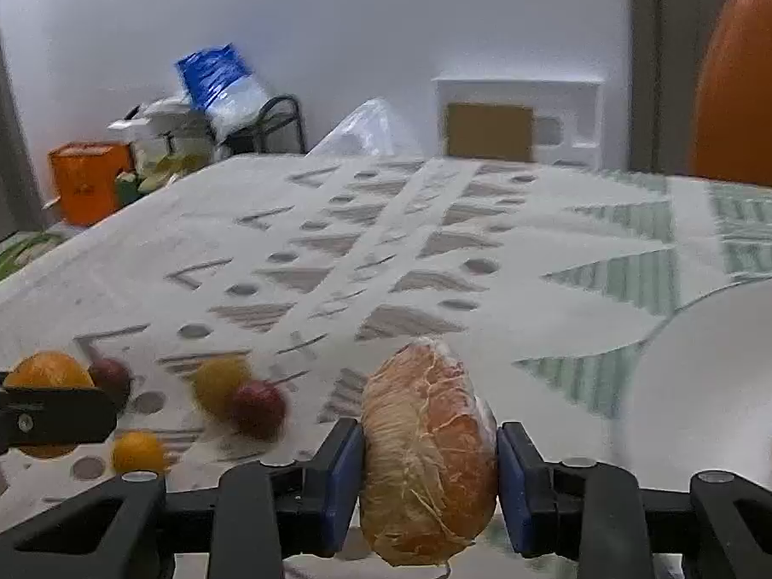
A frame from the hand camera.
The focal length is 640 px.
Input: If the robot picked up the red fruit at 256,405, would it need to carry it left or right to reach the white plate at 758,355?
Output: right
Input: Is the red fruit at 256,405 too wide relative to a 10 mm gripper opening?
Output: yes
